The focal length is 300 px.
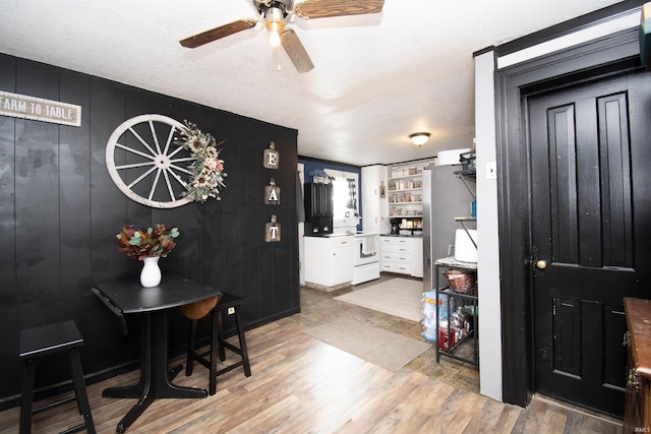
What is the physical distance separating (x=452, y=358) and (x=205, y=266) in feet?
7.82

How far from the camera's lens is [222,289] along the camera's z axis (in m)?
3.07

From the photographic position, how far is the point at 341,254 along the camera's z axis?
4.98m

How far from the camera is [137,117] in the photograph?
2531 mm

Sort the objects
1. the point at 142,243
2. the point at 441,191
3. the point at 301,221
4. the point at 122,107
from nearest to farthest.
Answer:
the point at 142,243, the point at 122,107, the point at 441,191, the point at 301,221

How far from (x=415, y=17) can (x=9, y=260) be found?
299 cm

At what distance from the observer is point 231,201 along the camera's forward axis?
3146 mm

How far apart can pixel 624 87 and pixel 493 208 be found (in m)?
0.94

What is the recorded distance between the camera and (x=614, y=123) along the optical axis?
5.70ft

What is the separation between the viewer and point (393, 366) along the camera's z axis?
2463 mm

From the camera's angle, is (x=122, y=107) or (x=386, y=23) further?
(x=122, y=107)

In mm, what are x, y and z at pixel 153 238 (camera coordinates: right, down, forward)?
(-1214, 150, 2113)

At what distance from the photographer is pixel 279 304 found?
3.60m

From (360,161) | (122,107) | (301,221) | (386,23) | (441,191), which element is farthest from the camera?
(360,161)

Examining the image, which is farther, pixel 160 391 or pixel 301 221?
pixel 301 221

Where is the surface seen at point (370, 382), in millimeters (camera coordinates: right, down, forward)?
(337, 1234, 2232)

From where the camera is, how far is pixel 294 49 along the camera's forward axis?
61.5 inches

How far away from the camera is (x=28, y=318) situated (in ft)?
6.81

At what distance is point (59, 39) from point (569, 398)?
3.91 metres

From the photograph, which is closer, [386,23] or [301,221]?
[386,23]

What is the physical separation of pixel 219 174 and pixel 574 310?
2995mm

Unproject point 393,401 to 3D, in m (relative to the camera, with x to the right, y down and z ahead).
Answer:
(0.45, 1.24, 2.00)

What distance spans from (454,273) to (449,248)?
614 millimetres
